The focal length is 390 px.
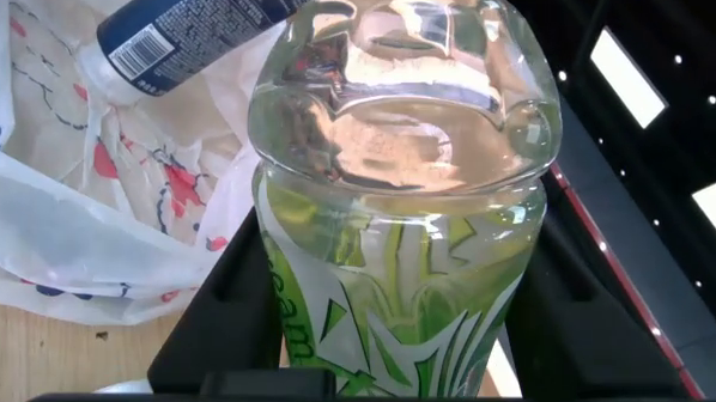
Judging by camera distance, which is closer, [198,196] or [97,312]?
[97,312]

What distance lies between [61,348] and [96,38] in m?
0.205

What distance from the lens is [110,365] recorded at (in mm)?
194

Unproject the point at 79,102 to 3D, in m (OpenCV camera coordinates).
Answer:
(-0.183, -0.065, 0.256)

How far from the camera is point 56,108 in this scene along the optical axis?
0.234 meters

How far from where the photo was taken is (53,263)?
0.545 feet

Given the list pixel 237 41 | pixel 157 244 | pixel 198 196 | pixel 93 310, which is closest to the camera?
pixel 93 310

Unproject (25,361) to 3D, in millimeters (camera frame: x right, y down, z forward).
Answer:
(-138, 67, 162)

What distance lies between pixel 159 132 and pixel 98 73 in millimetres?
64

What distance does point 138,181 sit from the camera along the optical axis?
275mm

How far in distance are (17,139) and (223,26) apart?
13.9 cm

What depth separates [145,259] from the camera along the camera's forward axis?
0.658 feet

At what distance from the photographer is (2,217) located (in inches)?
5.98

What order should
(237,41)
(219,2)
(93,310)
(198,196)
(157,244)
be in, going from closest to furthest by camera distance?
(93,310) < (157,244) < (219,2) < (237,41) < (198,196)

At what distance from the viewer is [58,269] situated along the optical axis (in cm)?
16.8

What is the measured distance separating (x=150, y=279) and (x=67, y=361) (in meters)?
0.048

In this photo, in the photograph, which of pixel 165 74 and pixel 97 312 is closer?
pixel 97 312

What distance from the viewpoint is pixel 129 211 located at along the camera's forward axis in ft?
0.832

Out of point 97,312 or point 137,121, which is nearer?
point 97,312

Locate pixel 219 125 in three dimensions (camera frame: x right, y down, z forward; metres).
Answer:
(-0.132, -0.073, 0.374)

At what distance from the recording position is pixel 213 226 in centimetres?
31.0

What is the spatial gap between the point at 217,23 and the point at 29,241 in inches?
6.93

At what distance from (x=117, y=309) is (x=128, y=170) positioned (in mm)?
116
